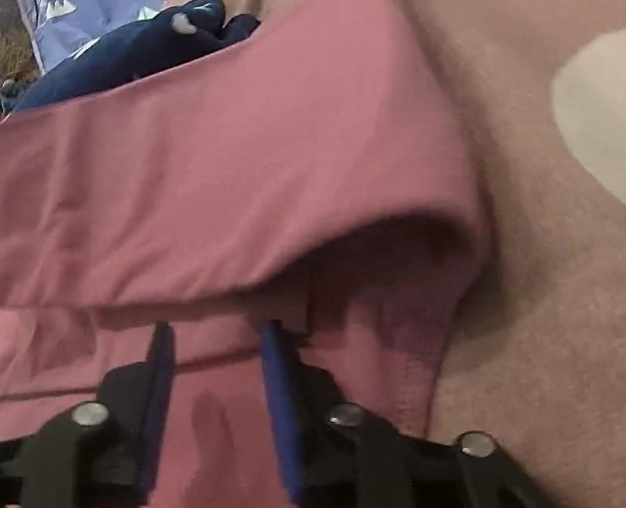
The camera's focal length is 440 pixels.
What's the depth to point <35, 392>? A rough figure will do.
Approx. 17 centimetres.

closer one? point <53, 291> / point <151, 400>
Point <151, 400>.

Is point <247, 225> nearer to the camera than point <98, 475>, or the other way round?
Point <98, 475>.

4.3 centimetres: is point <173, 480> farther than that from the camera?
Yep.

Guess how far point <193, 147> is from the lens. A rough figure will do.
Approx. 17 centimetres.

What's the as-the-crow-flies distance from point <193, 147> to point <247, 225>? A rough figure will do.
Approx. 5 centimetres.

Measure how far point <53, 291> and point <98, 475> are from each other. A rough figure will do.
Approx. 13 centimetres.

